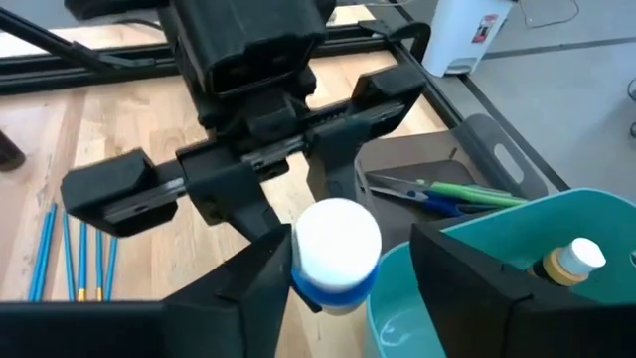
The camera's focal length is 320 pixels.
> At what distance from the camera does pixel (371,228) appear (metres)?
0.101 metres.
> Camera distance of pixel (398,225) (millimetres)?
393 millimetres.
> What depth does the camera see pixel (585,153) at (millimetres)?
1722 millimetres.
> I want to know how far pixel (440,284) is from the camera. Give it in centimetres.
8.4 centimetres.
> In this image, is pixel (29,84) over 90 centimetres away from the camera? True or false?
False.
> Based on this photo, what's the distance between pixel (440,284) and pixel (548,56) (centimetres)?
289.1 centimetres.
